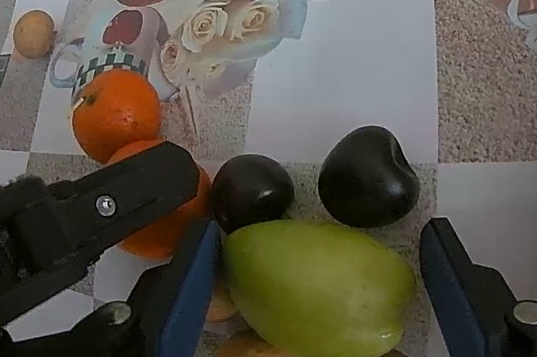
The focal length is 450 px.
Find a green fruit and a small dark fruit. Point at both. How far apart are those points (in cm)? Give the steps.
Green fruit: at (320, 291), depth ~ 9.9 cm
Small dark fruit: at (369, 186), depth ~ 11.8 cm
Difference across the image ~ 2.6 cm
Depth difference = 11.8 - 9.9 = 1.9 cm
Distance = sqrt(difference across the image**2 + depth difference**2) = sqrt(2.6**2 + 1.9**2) = 3.2 cm
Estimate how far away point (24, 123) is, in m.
0.211
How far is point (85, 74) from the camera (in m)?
0.202
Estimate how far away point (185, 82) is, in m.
0.177
